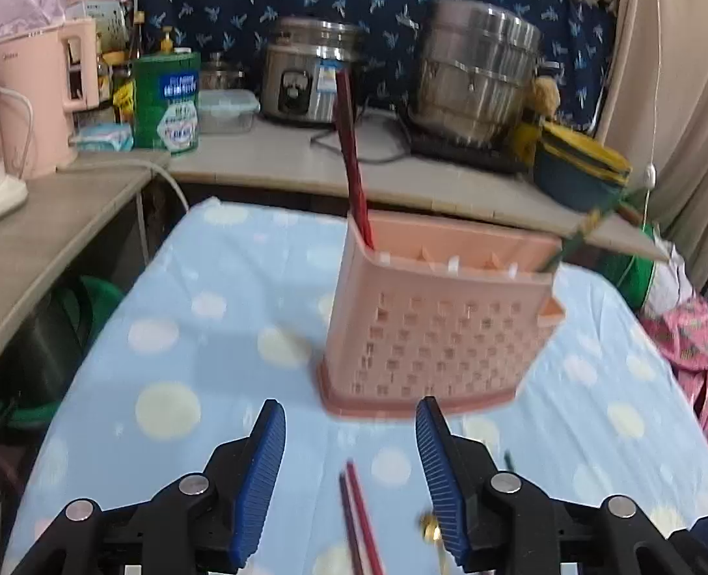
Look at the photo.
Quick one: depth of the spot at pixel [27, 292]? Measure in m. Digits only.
0.284
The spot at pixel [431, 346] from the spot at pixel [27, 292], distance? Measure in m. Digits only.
0.362
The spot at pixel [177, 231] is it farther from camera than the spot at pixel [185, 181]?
no
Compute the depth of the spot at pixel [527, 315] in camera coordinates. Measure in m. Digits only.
0.270
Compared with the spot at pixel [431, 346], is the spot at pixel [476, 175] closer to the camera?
no
